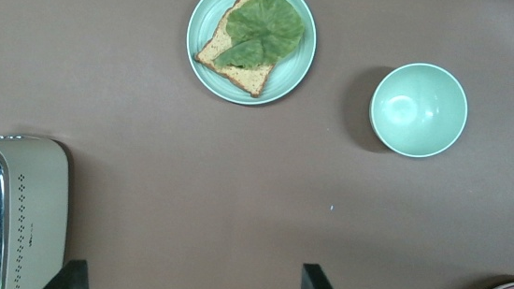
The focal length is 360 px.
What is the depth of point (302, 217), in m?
0.58
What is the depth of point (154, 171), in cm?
59.4
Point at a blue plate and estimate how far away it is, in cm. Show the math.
Position in the image: (292, 67)
Endpoints: (187, 39), (315, 39)
Span in the image = 315 - 187 = 128 px
Physical span: about 19.8 cm
Distance from the camera = focal length * physical span / span in the image = 360 * 19.8 / 128 = 55.7 cm
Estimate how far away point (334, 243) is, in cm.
57.8
